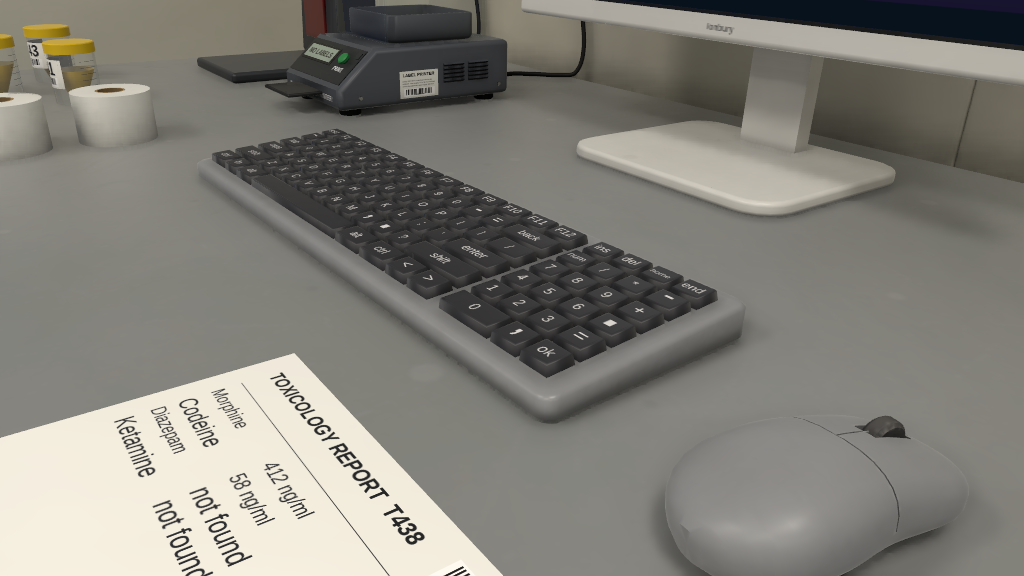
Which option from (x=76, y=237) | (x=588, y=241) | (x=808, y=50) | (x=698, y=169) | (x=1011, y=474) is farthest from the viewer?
(x=698, y=169)

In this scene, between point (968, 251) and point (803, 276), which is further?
point (968, 251)

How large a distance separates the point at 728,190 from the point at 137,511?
0.456 m

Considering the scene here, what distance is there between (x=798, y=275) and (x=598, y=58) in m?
0.680

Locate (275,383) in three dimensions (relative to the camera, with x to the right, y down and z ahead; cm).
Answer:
(-10.6, 4.3, 34.9)

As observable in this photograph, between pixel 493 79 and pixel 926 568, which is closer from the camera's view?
pixel 926 568

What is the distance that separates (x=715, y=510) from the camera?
23.7cm

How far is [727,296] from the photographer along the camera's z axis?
39.6 cm

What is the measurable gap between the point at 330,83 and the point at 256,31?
2.801 ft

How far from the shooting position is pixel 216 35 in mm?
1529

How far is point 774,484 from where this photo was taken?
236 mm

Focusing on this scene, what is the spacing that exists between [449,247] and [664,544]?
230 millimetres

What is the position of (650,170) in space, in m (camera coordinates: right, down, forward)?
(0.113, -0.096, 0.637)

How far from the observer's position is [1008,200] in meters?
0.617

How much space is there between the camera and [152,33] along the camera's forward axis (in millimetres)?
1461

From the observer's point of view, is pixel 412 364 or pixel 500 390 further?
pixel 412 364

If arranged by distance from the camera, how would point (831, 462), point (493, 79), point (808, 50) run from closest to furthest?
point (831, 462) < point (808, 50) < point (493, 79)

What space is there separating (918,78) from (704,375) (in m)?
0.529

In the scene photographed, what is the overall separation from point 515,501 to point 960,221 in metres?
0.453

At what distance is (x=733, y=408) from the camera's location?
1.111 ft

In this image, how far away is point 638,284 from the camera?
39.7 cm

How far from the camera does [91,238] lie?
0.506 metres

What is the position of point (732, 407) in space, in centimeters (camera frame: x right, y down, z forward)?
(9.6, 5.2, 33.9)
